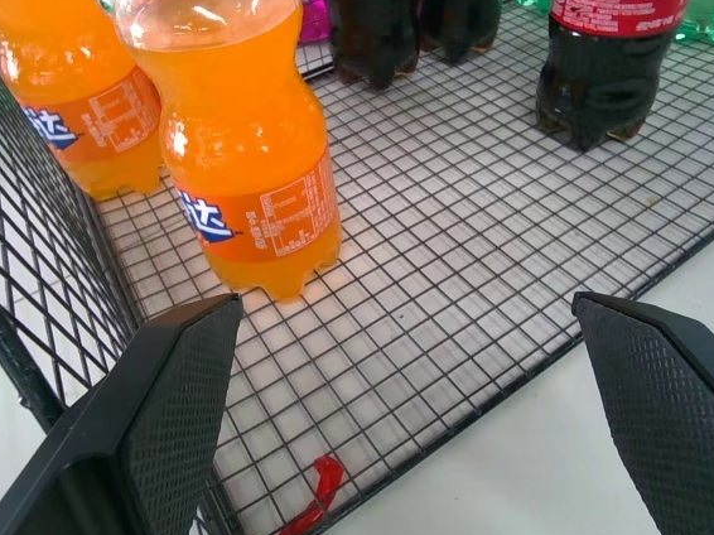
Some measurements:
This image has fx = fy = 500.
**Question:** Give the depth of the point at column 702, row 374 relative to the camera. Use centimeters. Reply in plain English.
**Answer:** Along the camera's viewing axis, the point at column 702, row 374 is 6.7 centimeters out.

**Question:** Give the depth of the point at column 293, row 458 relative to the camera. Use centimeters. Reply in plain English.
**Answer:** Along the camera's viewing axis, the point at column 293, row 458 is 18.5 centimeters out.

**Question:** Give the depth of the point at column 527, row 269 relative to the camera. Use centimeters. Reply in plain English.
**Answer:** Along the camera's viewing axis, the point at column 527, row 269 is 22.9 centimeters out.

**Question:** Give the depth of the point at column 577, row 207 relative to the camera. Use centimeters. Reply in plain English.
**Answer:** Along the camera's viewing axis, the point at column 577, row 207 is 25.3 centimeters out.

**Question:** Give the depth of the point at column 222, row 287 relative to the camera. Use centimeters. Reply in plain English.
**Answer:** Along the camera's viewing axis, the point at column 222, row 287 is 24.4 centimeters out.

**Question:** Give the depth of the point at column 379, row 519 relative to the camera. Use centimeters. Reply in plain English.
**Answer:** Along the camera's viewing axis, the point at column 379, row 519 is 16.8 centimeters out.

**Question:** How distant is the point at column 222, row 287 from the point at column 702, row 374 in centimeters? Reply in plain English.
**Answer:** The real-world distance between the point at column 702, row 374 and the point at column 222, row 287 is approximately 21.0 centimeters.

